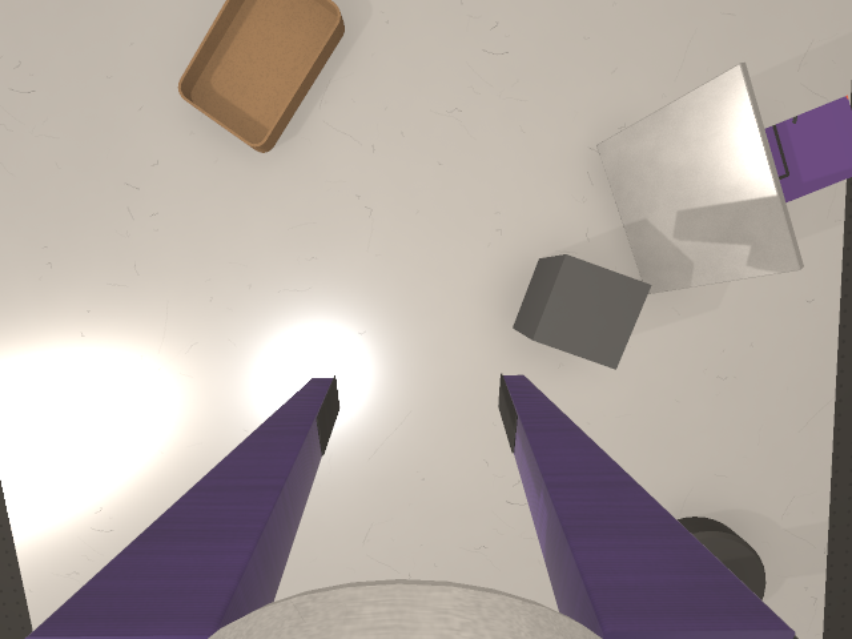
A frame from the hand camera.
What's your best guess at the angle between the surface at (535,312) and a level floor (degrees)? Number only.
89
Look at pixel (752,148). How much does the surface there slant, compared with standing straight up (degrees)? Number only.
32
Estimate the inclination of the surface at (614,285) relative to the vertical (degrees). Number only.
90
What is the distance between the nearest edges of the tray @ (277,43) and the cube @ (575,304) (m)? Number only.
0.20
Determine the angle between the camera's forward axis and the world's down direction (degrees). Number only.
7
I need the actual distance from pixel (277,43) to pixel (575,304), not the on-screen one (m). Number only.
0.27
